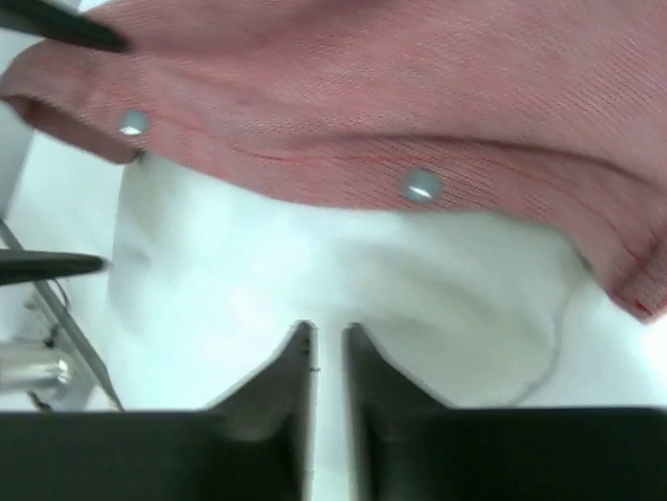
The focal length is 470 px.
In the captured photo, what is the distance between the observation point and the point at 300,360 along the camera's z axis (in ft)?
0.35

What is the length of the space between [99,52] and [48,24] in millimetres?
24

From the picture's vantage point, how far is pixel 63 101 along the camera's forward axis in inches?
7.53

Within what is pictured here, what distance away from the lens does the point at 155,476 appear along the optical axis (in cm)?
3.0

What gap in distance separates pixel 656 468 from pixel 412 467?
21 mm

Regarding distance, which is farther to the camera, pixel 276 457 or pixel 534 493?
pixel 276 457

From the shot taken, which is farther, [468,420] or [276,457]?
[276,457]

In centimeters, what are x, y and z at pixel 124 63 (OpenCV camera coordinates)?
(-8.6, -7.7, 18.9)

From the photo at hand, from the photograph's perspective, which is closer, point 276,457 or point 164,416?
point 164,416

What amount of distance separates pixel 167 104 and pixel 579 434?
0.644 ft

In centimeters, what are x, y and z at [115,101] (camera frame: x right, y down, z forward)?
(-9.2, -6.3, 19.4)

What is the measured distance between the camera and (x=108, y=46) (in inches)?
7.17

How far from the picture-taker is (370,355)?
110mm

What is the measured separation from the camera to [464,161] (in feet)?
0.52

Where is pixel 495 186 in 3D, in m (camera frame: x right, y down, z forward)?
(0.055, -0.022, 0.156)

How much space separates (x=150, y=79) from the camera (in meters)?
0.19

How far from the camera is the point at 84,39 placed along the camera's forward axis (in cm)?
17.6

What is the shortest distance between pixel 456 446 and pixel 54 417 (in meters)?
0.03

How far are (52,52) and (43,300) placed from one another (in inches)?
19.87

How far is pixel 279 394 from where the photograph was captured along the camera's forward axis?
0.09 m
